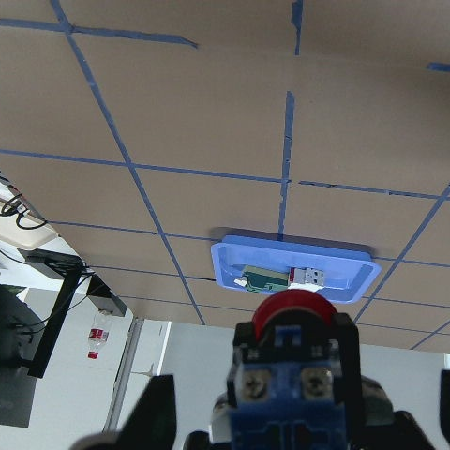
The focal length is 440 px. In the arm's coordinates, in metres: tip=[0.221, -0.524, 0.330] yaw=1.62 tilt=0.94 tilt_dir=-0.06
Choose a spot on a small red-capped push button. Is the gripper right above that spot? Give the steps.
Small red-capped push button: at (292, 361)
Going straight down, the gripper lands at: (309, 327)
Offset right in the image ≈ -0.005 m
Offset up in the image ≈ 0.017 m (as if seen from straight overhead; perspective puts the point's pixel below the landing spot)
Image right, in the arm's axes = (cos(yaw), sin(yaw)) = (cos(1.62), sin(1.62)) = (-0.049, 0.999)
Image up, in the arm's axes = (-sin(yaw), cos(yaw)) = (-0.999, -0.049)
Move = offset right · image right + offset up · image up = -0.005 · (-0.049, 0.999) + 0.017 · (-0.999, -0.049) = (-0.017, -0.006) m
Target = tip + move = (0.221, -0.524) + (-0.017, -0.006) = (0.204, -0.530) m
Distance to move = √((-0.017)² + (-0.006)²) = 0.018 m
Lined up (within 0.02 m)? 0.018 < 0.02, so yes
